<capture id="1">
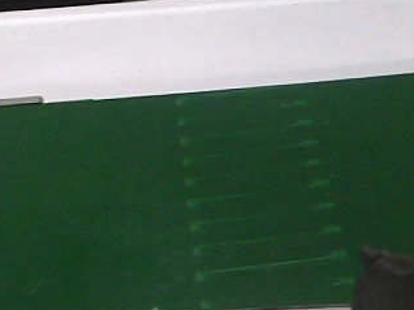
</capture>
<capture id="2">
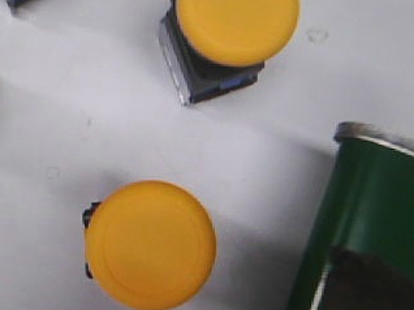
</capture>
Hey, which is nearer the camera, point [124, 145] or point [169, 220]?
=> Point [169, 220].
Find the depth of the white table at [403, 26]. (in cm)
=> Approximately 28.8 centimeters.
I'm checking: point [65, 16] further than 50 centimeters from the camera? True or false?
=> False.
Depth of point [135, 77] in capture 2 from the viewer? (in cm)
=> Approximately 26.7 centimeters.
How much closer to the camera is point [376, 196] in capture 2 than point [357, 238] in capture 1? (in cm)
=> 14.5 centimeters.
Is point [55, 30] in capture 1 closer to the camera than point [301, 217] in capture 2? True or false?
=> False.
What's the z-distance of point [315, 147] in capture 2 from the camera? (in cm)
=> Approximately 27.6 centimeters.
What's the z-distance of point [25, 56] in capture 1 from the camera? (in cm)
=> Approximately 51.9 centimeters.
